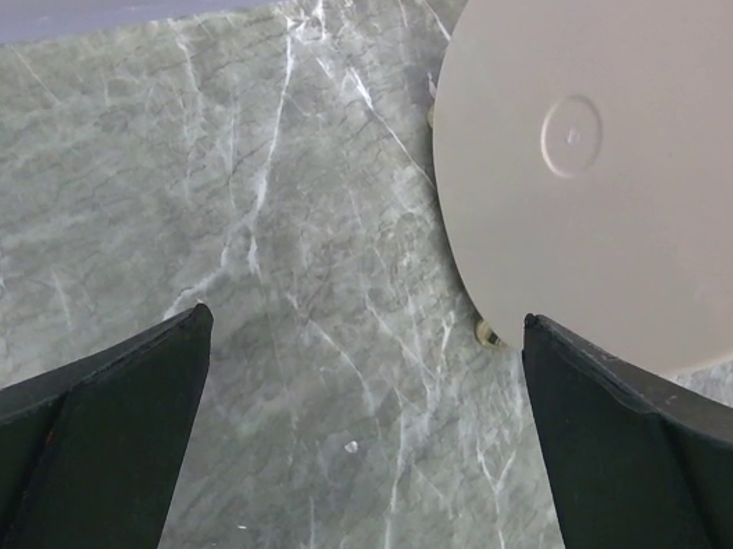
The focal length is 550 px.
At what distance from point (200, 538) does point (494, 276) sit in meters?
0.202

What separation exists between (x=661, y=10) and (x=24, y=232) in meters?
0.295

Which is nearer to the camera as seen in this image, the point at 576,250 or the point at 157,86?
the point at 576,250

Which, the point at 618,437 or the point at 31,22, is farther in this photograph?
the point at 31,22

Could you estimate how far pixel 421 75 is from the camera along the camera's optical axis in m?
0.393

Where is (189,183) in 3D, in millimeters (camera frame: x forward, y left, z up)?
(304, 98, 51)

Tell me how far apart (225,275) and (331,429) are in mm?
103

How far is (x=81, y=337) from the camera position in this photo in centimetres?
26.4

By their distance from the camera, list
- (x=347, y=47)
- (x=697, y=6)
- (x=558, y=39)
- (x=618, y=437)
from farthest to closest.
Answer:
(x=347, y=47)
(x=558, y=39)
(x=697, y=6)
(x=618, y=437)

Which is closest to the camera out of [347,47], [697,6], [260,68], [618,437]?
[618,437]

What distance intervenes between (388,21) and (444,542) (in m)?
0.351

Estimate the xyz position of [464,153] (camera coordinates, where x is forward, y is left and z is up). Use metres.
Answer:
(0.319, -0.058, 0.072)

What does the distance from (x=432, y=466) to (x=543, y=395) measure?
210mm

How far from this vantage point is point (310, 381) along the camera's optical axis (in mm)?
305

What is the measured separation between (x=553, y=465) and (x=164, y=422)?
88 millimetres

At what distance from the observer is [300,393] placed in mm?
301

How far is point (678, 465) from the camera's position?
0.230 feet

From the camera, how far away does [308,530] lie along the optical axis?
285 mm

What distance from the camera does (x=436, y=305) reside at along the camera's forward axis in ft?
1.149

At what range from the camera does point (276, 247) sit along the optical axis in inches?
12.42

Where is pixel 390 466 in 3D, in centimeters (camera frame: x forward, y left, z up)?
(31.2, -1.4, -10.9)

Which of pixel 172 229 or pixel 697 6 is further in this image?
pixel 172 229

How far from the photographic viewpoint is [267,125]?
0.332 metres
